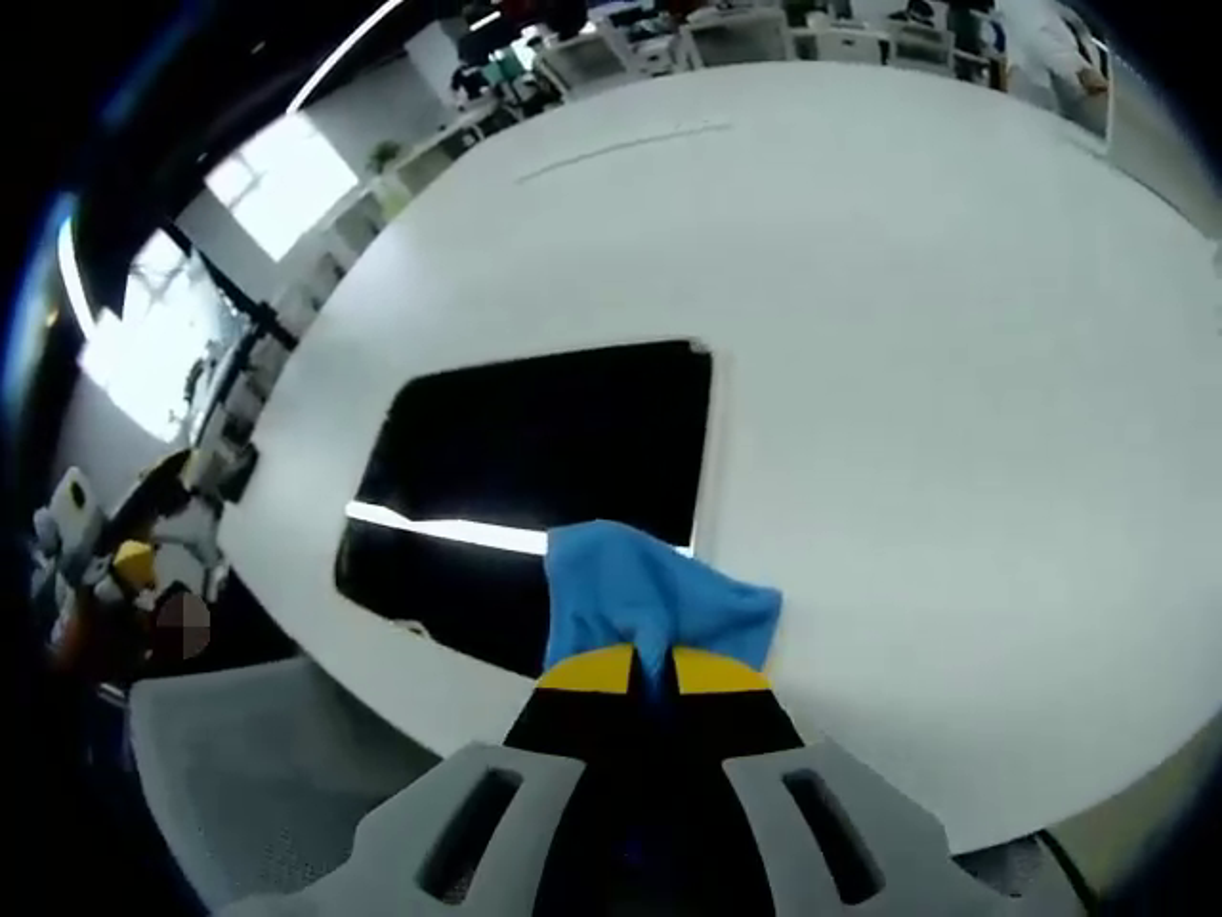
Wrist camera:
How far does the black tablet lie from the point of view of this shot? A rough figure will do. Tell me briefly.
Somewhere near 20 centimetres.
